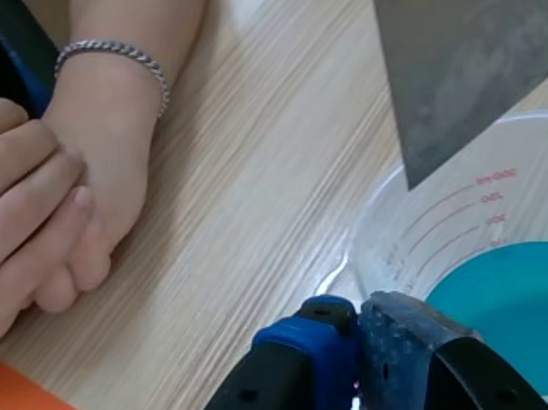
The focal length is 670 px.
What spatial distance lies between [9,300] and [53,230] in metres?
0.038

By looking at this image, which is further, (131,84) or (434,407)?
(131,84)

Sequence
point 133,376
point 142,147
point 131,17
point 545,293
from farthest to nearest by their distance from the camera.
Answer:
point 131,17 → point 142,147 → point 133,376 → point 545,293

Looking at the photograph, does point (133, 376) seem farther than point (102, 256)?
No

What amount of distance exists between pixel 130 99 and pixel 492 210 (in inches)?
8.33

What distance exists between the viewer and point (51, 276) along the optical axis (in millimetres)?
308

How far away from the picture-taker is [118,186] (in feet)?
1.074

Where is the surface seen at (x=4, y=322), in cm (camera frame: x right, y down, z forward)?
(-12.3, 5.4, 30.6)

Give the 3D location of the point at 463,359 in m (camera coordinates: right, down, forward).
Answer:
(0.027, 0.022, 0.092)

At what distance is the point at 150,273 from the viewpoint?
13.14 inches

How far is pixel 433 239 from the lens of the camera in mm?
214

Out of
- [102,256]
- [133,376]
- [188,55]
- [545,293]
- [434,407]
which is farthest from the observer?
[188,55]

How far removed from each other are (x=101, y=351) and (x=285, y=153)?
0.135 meters

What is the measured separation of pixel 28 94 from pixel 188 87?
22.8 cm

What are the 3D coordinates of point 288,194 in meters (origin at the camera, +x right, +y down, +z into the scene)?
(0.007, -0.004, 0.333)

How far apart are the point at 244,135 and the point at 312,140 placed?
0.044 meters

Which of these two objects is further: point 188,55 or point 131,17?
point 188,55

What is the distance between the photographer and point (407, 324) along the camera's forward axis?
10.5 centimetres

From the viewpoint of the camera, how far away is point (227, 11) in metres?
0.466

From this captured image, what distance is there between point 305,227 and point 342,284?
4.1cm

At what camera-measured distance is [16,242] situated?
28.7 centimetres

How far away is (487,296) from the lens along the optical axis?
226 millimetres

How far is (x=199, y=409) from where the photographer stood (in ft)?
0.887
